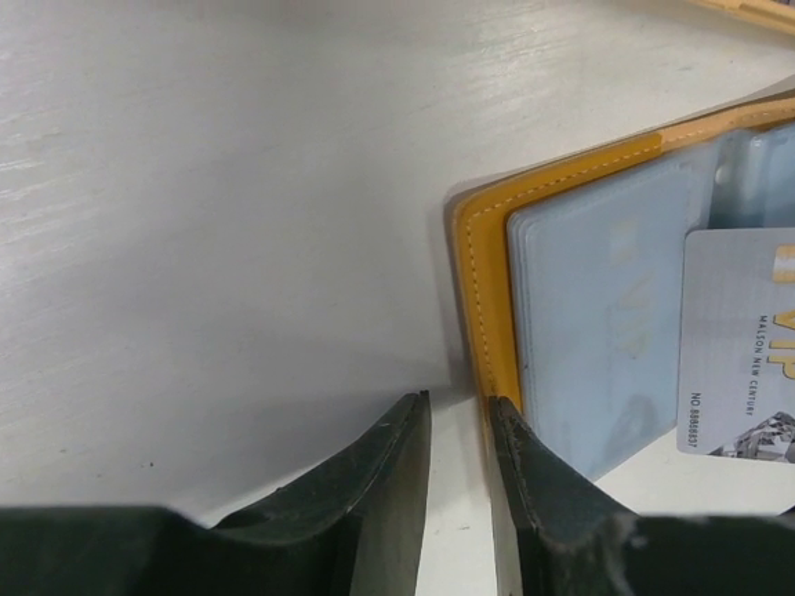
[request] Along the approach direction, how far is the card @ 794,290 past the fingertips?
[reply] 3.0 cm.
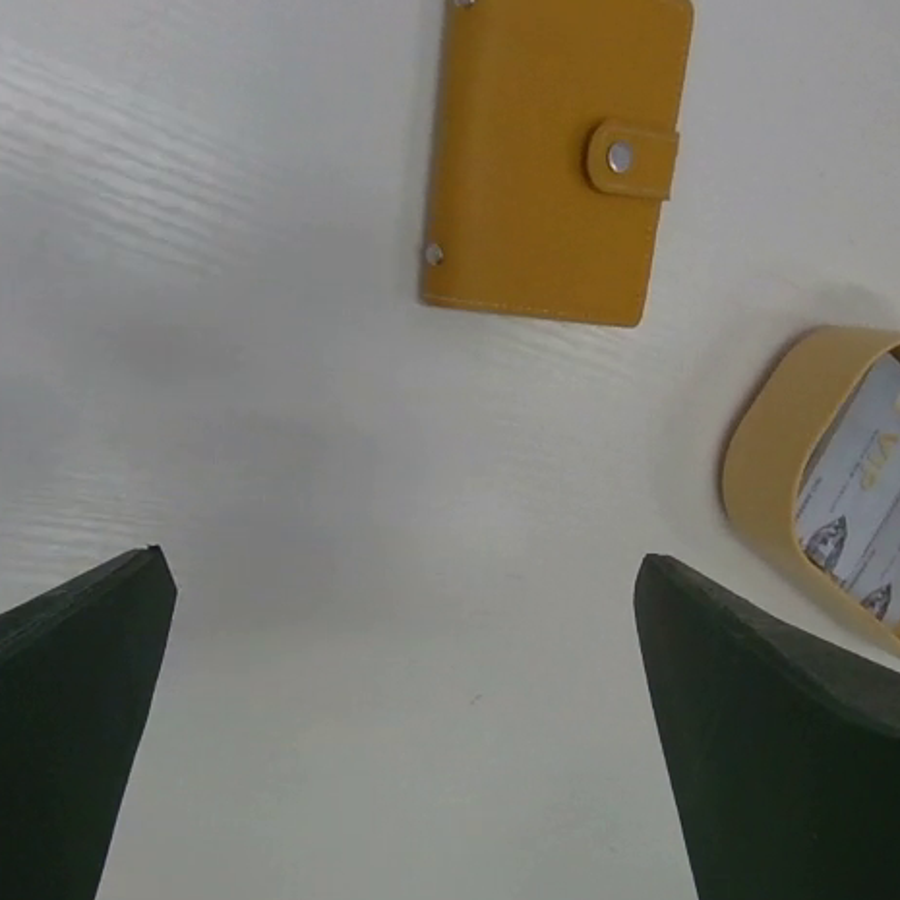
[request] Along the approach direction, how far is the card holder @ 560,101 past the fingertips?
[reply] 16.7 cm.
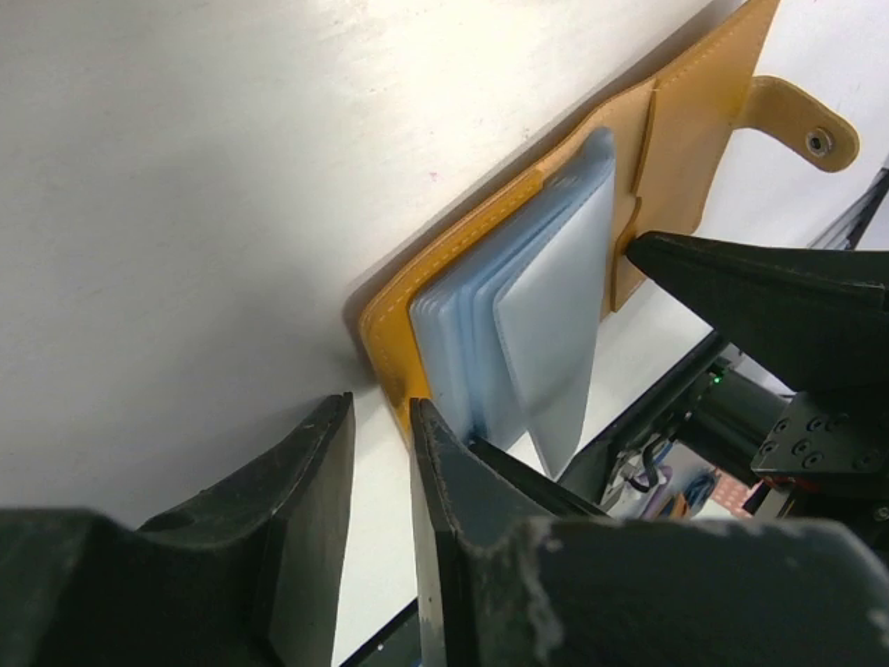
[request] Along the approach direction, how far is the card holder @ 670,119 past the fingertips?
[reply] 7.7 cm.
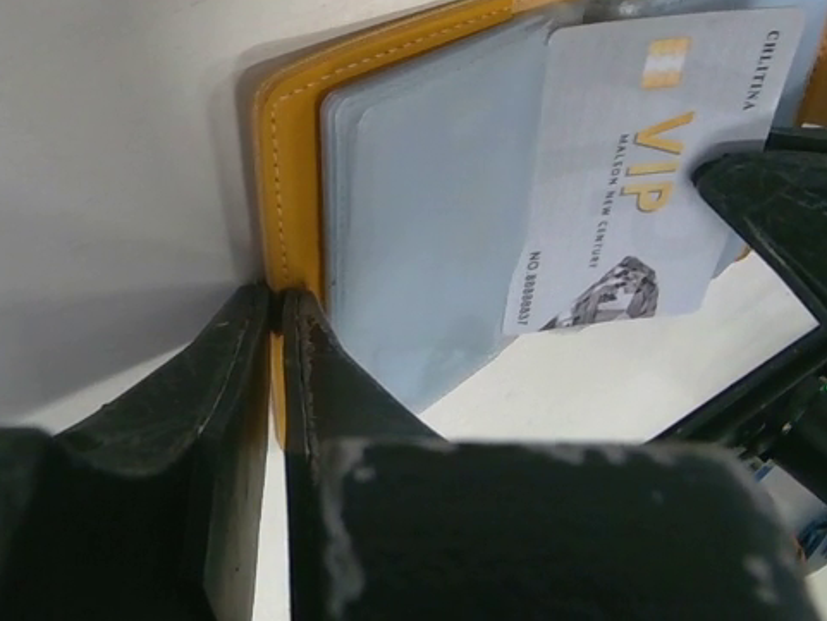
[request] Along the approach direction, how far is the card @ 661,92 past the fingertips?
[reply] 3.9 cm.
